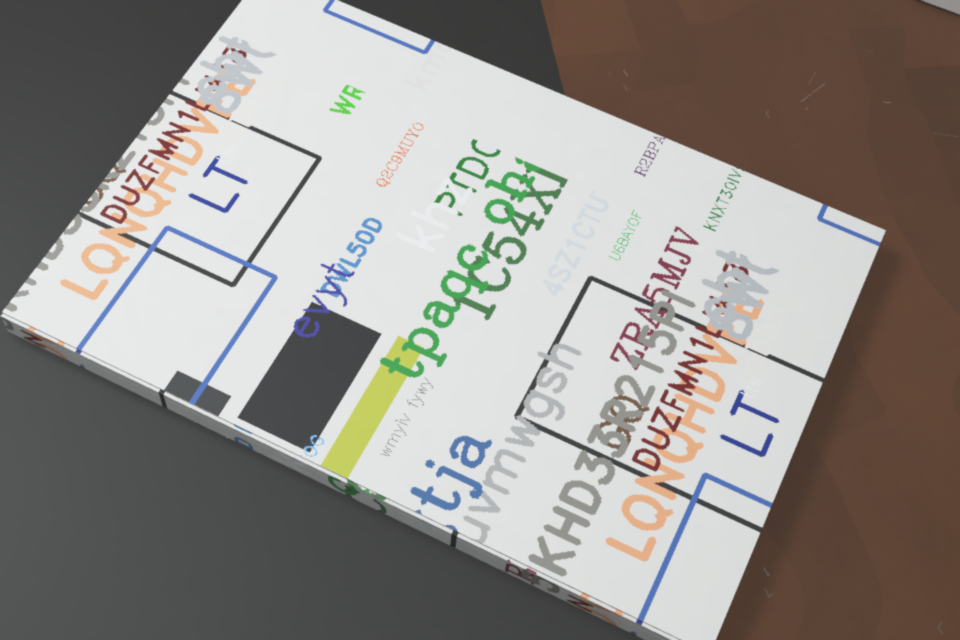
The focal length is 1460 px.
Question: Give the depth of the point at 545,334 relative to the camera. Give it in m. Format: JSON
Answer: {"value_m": 0.463}

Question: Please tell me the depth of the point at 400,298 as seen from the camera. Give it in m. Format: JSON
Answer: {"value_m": 0.466}

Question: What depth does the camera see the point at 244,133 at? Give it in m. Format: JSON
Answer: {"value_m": 0.495}

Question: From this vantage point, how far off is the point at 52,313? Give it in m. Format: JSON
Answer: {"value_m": 0.456}

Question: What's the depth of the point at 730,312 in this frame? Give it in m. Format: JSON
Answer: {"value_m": 0.471}

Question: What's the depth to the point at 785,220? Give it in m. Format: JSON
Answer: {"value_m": 0.490}

